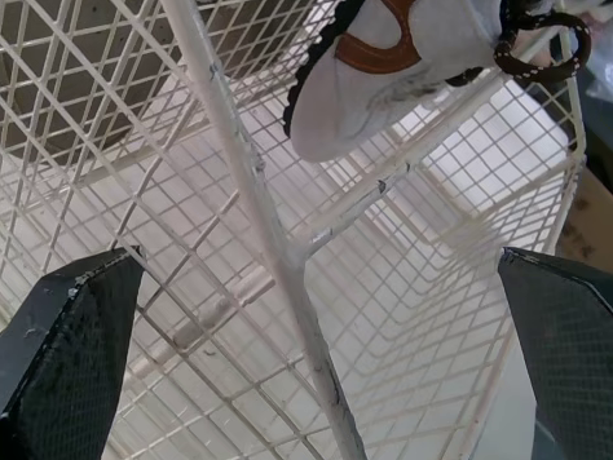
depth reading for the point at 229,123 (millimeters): 80
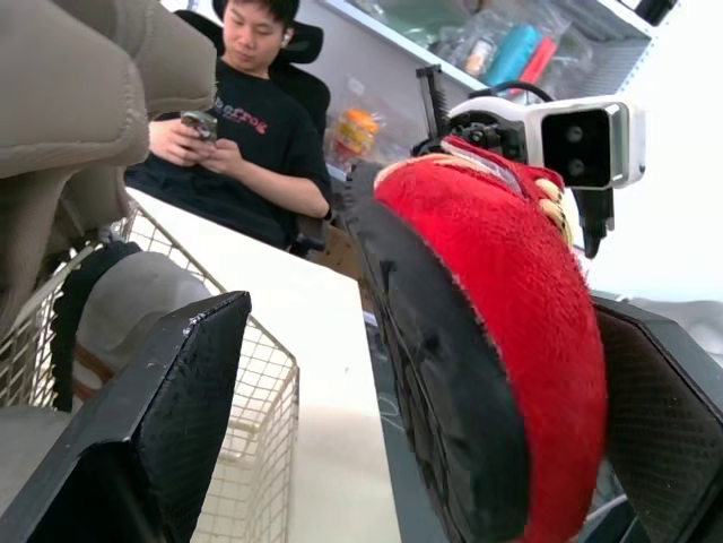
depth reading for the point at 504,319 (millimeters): 67
